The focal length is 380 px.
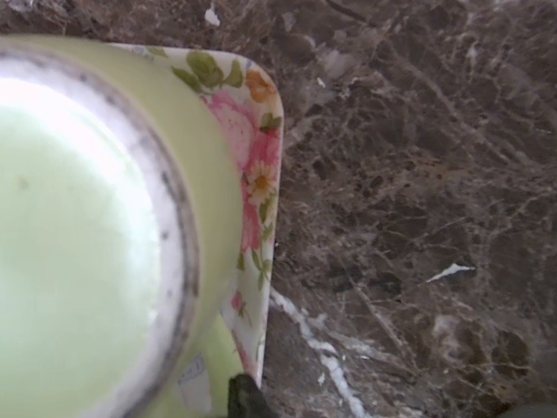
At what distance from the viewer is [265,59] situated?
151 millimetres

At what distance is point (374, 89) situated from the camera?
0.16 m

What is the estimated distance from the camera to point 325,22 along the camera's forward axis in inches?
6.06

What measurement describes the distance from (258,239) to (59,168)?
0.11 m

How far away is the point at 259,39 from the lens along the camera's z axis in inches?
5.90

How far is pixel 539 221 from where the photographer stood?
0.593 ft

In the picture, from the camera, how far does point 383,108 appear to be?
6.42 inches

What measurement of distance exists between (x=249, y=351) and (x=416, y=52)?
12.8cm

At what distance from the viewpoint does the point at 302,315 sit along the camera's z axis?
17.0 cm

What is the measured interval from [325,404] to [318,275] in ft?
0.17

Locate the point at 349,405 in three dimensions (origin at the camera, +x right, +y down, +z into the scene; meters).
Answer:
(0.027, 0.078, 0.179)

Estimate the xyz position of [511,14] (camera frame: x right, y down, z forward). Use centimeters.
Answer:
(8.5, -7.1, 16.7)

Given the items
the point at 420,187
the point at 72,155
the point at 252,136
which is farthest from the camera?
the point at 420,187

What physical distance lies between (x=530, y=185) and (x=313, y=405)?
12.1 centimetres

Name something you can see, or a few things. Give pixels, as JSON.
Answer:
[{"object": "green mug", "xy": [3, 244]}]

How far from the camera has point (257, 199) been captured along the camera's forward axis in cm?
14.8

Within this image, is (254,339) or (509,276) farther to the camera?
(509,276)

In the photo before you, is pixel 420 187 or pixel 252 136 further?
pixel 420 187
